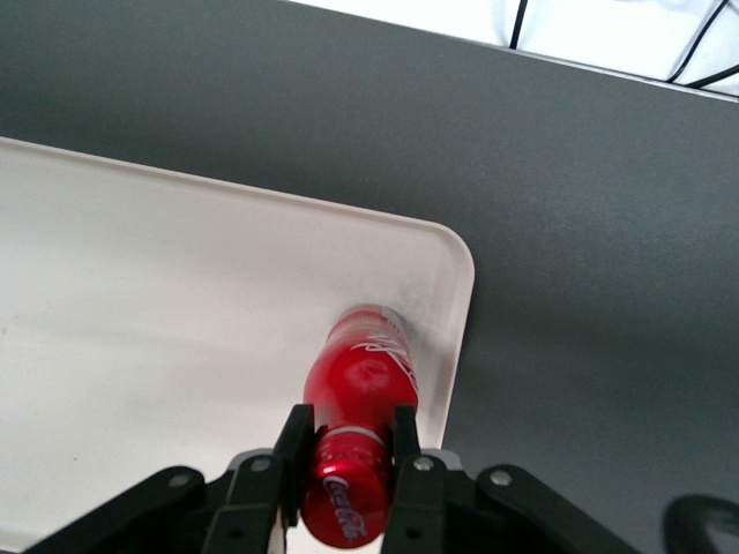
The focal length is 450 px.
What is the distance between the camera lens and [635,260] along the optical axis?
314 millimetres

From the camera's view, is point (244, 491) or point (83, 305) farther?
point (83, 305)

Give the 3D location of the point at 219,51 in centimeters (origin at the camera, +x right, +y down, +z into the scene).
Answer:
(-10.8, -15.8, 30.9)

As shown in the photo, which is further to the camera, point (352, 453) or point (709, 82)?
point (709, 82)

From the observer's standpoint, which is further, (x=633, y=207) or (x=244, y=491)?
(x=633, y=207)

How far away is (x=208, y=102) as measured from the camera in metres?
0.308

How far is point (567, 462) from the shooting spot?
0.311 metres

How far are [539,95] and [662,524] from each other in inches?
12.46

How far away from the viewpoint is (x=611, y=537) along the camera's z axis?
0.269 feet

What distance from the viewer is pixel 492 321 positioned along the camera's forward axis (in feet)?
1.020

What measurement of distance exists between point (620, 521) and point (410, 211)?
26.4 centimetres

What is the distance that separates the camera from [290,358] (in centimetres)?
30.6

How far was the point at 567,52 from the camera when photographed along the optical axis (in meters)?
0.319

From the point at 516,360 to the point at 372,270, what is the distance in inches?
4.69

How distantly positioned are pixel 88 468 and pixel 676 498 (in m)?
0.411

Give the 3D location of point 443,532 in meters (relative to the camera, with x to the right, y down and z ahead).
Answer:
(0.012, 0.045, 0.077)

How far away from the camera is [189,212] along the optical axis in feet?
1.006

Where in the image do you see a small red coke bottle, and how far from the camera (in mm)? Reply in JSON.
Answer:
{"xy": [359, 433], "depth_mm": 130}
